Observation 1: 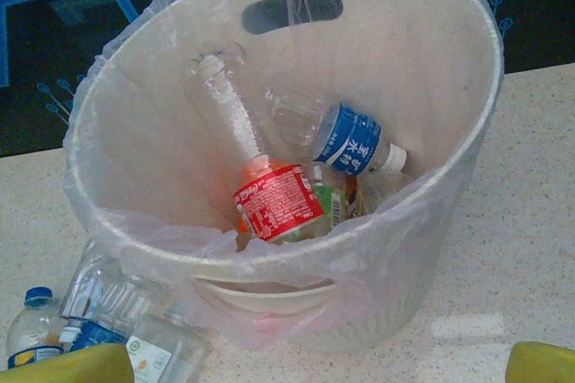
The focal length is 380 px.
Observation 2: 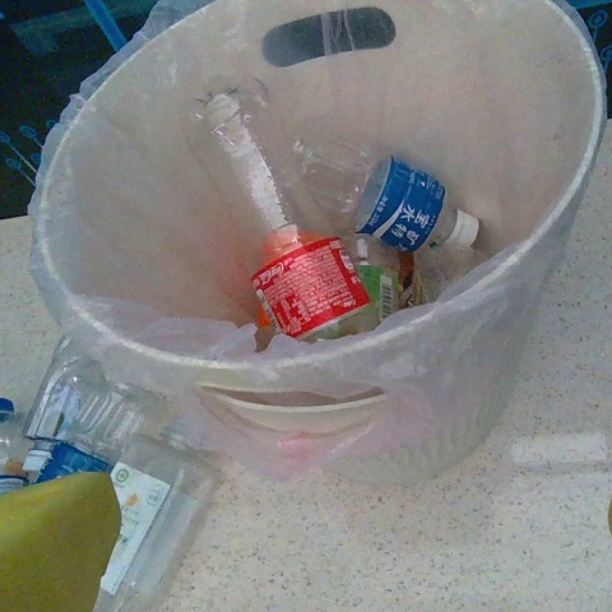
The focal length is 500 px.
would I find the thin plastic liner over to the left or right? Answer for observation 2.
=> Left.
